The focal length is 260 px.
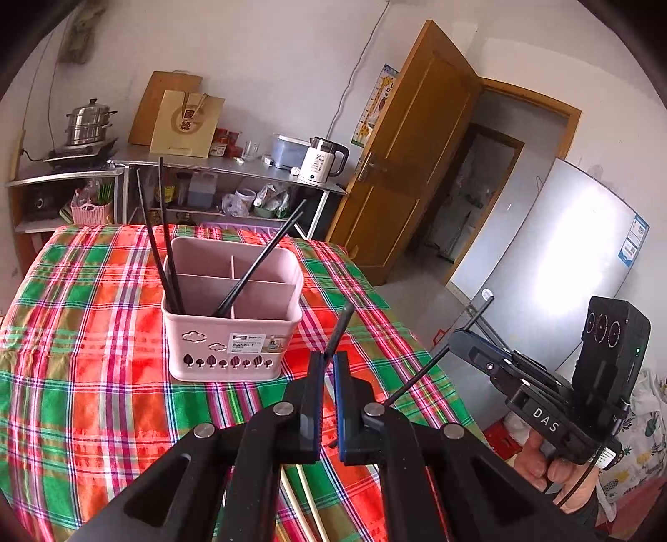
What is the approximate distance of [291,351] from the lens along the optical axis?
0.368 metres

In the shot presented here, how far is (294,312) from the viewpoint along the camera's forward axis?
29.1cm

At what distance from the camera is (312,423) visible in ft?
0.243

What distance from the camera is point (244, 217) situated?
1432mm

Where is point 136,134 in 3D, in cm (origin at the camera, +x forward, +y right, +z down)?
(87.7, -104.3, -84.8)

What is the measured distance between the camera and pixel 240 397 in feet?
0.911

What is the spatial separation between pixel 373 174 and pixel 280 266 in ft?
4.099

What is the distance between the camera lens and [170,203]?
119.2 centimetres

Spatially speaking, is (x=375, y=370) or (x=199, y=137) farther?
(x=199, y=137)

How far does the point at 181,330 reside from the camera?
0.219m

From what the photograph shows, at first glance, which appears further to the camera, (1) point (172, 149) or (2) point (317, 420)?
(1) point (172, 149)

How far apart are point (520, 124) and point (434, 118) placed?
5.745ft

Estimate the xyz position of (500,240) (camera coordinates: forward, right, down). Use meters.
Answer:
(2.311, 1.857, -0.560)

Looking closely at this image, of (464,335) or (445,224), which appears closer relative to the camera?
(464,335)

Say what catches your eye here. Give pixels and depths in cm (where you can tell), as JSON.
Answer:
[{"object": "black chopstick", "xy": [340, 329]}, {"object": "kettle", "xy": [323, 161], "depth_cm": 114.4}, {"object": "fridge", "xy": [563, 259]}, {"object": "pink divided utensil basket", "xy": [235, 319]}, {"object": "wooden door", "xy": [400, 167], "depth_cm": 140.8}, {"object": "plaid tablecloth", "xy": [84, 375]}]

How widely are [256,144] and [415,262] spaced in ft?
8.032

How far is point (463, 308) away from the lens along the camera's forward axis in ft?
8.650

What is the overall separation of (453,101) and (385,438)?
190.7cm
